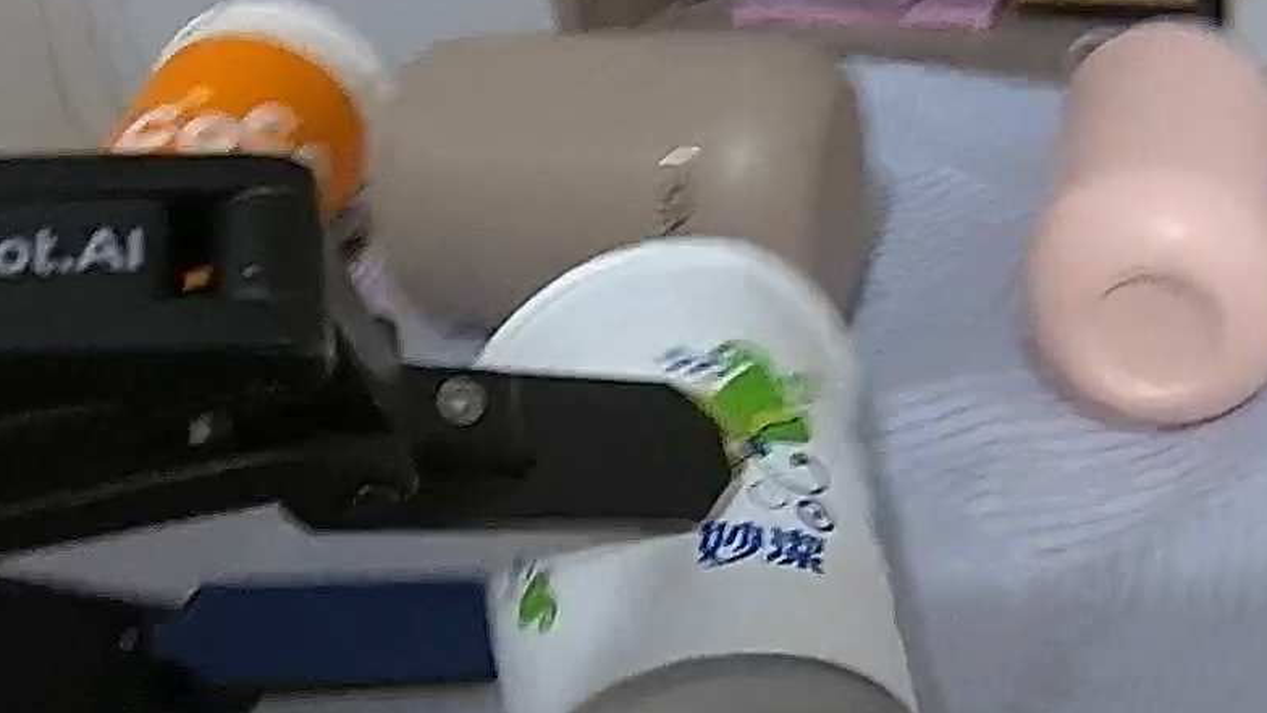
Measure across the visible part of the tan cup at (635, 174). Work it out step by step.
Actual span ≈ 11.1 cm
Edges: (372, 189), (866, 162)
Span in pixels = √((866 - 372)² + (189 - 162)²) = 495 px
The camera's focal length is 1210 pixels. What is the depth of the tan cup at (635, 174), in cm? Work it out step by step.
Distance = focal length × actual span / span in pixels = 1210 × 11.1 / 495 = 27.1 cm
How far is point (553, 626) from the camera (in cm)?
14.0
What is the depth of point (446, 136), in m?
0.254
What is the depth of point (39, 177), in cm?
7.6
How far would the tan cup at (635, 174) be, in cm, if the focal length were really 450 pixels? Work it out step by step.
Distance = focal length × actual span / span in pixels = 450 × 11.1 / 495 = 10.1 cm
